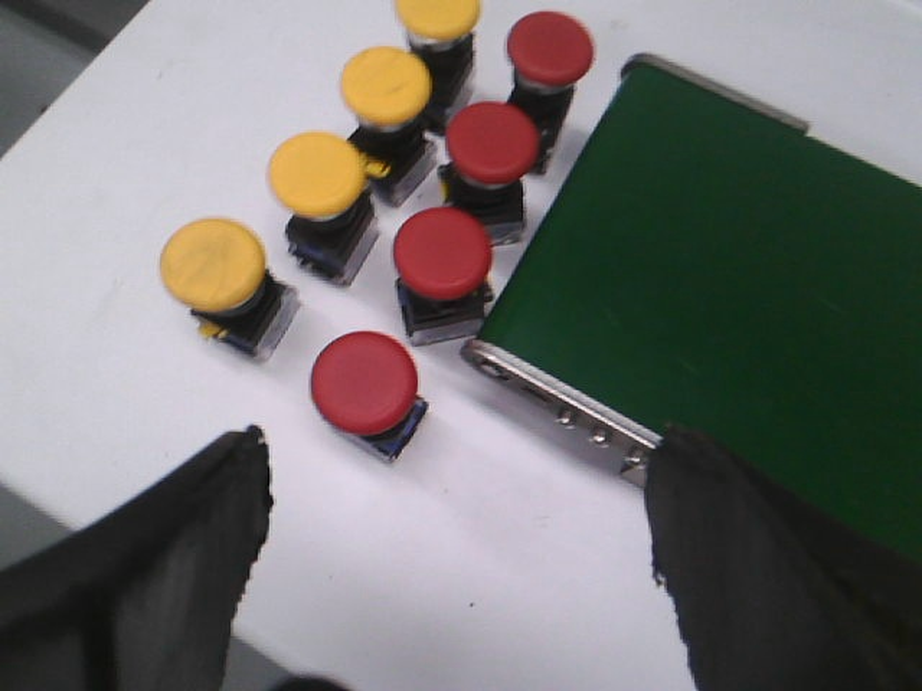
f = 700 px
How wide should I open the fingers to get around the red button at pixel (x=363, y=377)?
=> 3.7 cm
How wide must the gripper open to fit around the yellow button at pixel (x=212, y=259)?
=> 3.8 cm
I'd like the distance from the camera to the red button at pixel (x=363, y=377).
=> 24.9 cm
